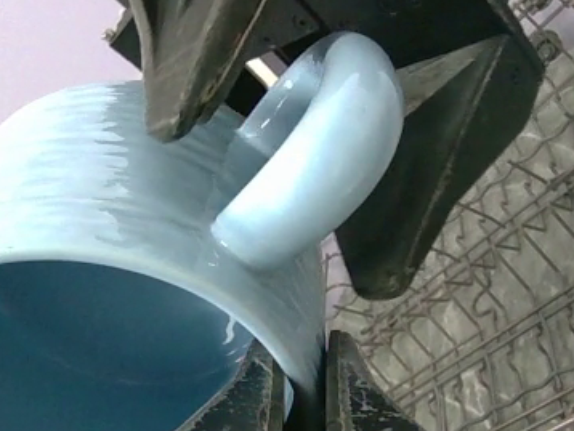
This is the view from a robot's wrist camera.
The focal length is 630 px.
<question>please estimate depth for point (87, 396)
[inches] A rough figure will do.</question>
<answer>7 in</answer>
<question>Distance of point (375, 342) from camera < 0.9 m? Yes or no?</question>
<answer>Yes</answer>
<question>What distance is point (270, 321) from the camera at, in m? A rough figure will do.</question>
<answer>0.11 m</answer>
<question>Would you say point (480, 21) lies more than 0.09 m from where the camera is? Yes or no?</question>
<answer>Yes</answer>
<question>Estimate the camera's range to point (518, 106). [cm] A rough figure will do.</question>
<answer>17 cm</answer>
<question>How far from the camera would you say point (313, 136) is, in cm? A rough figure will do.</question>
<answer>10 cm</answer>
